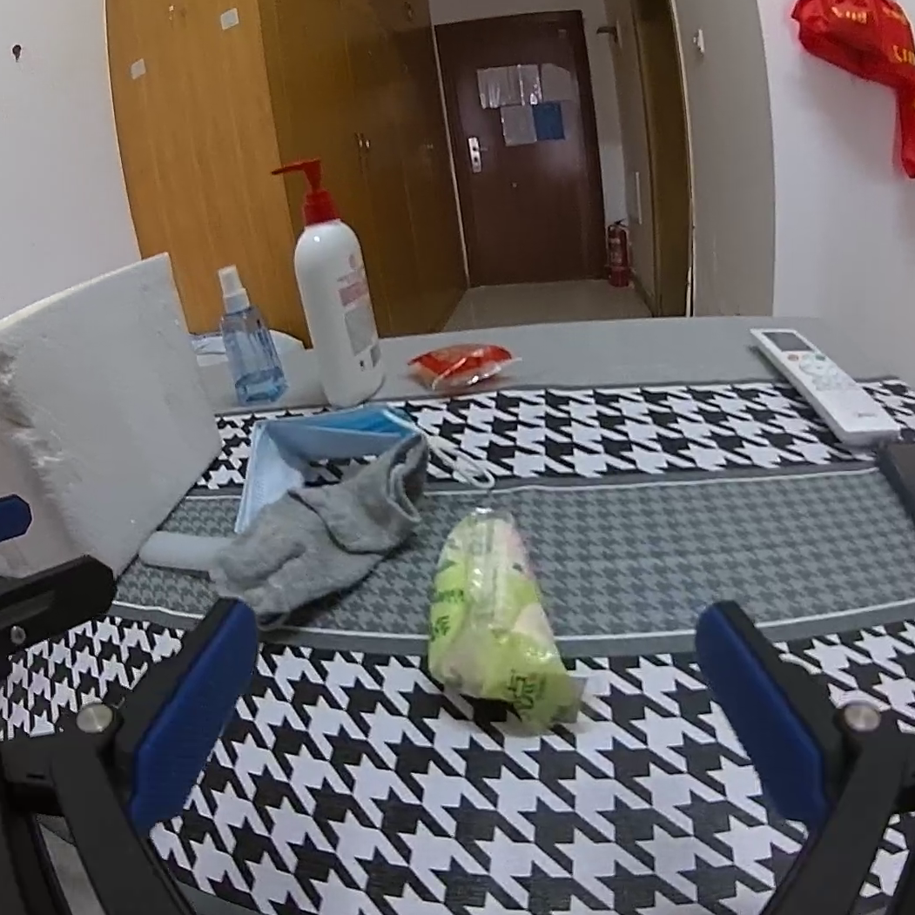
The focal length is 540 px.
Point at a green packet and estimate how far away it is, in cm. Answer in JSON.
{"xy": [496, 625], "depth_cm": 16.7}
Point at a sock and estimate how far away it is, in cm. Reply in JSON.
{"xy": [336, 538], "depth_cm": 25.8}
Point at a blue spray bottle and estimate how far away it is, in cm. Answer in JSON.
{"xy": [249, 345], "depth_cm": 43.8}
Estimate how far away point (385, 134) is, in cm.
205.7
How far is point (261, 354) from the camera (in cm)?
44.7
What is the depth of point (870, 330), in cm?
112.7
